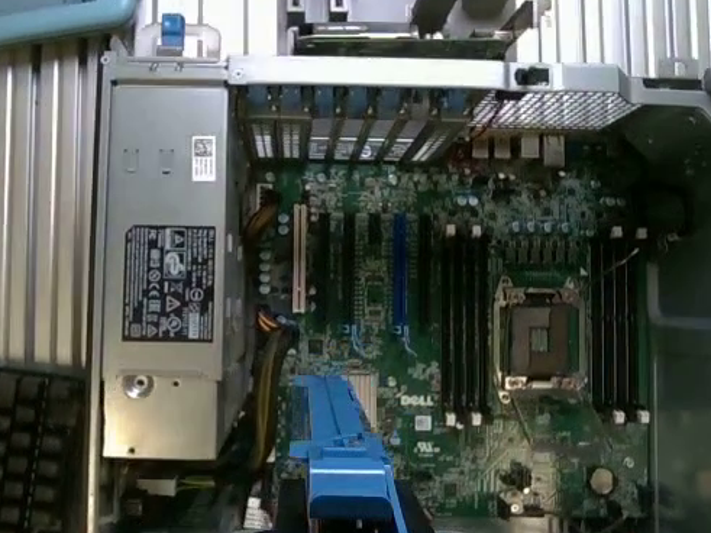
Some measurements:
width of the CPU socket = 7 cm.
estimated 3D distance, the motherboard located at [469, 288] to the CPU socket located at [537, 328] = 6 cm.
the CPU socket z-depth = 47 cm.
